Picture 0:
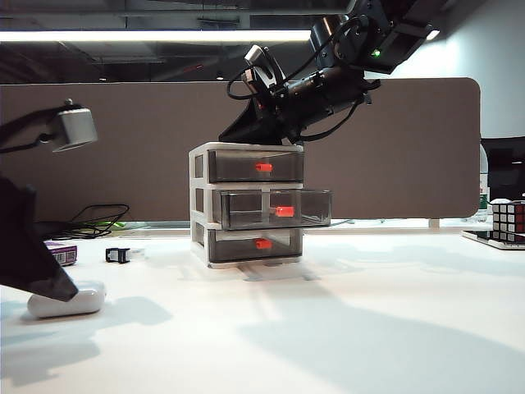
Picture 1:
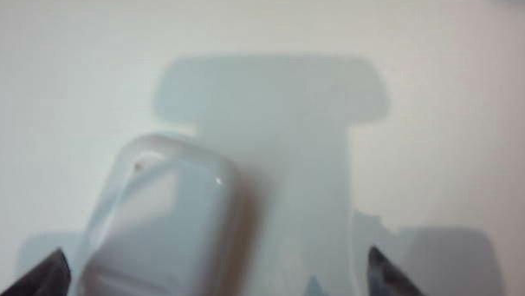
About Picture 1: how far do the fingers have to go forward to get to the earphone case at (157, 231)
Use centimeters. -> ~1.6 cm
